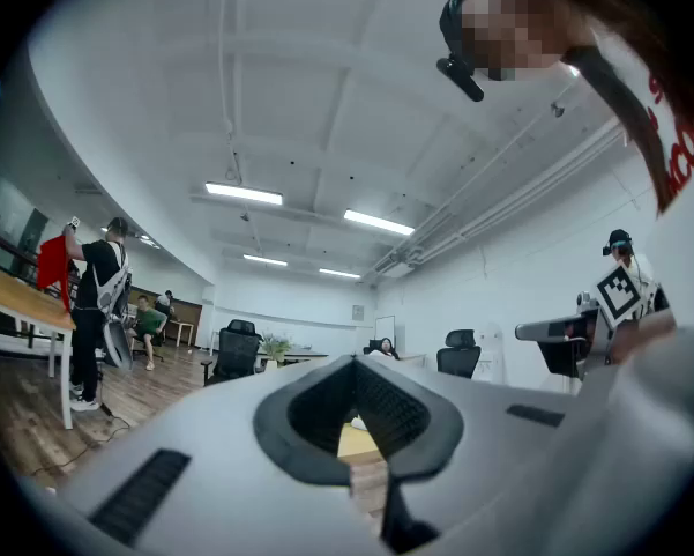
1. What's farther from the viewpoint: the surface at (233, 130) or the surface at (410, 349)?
surface at (410, 349)
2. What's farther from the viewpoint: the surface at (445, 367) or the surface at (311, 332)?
surface at (311, 332)
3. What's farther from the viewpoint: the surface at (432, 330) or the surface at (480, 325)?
surface at (432, 330)
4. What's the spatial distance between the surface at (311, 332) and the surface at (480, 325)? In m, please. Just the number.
4.85
